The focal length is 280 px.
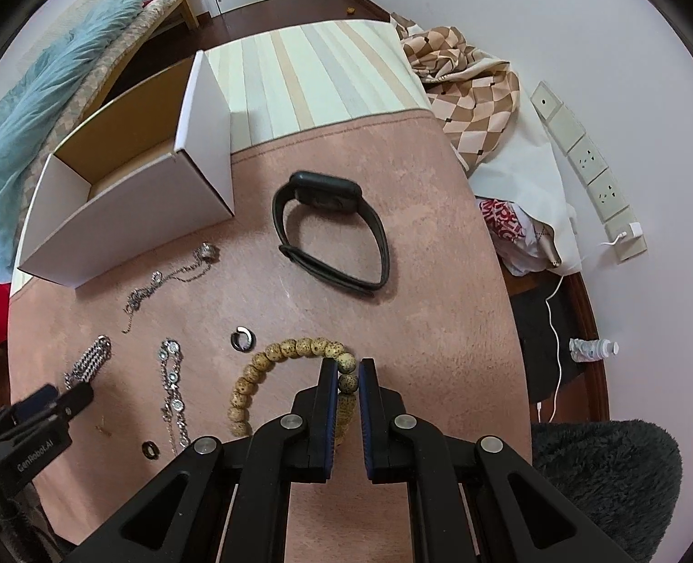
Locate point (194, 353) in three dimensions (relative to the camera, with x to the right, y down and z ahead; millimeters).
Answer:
(-91, 42, 147)

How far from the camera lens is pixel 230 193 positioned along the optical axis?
0.545 feet

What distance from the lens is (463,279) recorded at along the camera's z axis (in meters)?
0.154

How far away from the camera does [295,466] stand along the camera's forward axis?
61mm

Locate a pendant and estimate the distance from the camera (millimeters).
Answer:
(167,277), 160 millimeters

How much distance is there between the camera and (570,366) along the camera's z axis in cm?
50.9

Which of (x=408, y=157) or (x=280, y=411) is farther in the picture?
(x=408, y=157)

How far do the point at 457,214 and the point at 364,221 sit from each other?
6.0cm

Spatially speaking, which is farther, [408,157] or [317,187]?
[408,157]

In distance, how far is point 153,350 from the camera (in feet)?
0.484

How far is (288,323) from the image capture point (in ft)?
0.492

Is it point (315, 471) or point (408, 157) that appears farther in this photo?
point (408, 157)

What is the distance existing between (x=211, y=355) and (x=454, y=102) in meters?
0.674

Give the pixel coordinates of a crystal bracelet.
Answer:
(174,390)

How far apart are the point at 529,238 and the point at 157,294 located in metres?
0.569

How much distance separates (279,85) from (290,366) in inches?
9.31

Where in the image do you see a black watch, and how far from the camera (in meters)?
[330, 236], 0.163 meters

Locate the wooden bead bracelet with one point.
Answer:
(276, 354)

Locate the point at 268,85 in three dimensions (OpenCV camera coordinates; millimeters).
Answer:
(-73, -185, 209)

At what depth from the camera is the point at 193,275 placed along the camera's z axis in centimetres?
16.0

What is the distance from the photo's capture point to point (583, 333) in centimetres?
52.2
